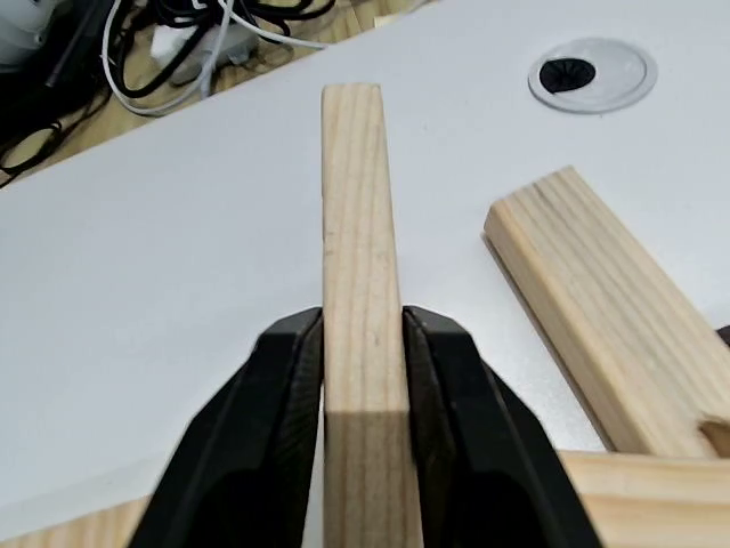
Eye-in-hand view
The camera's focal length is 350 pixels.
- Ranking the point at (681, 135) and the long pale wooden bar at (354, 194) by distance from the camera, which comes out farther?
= point at (681, 135)
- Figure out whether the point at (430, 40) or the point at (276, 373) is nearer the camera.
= point at (276, 373)
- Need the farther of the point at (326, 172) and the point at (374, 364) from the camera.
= point at (326, 172)
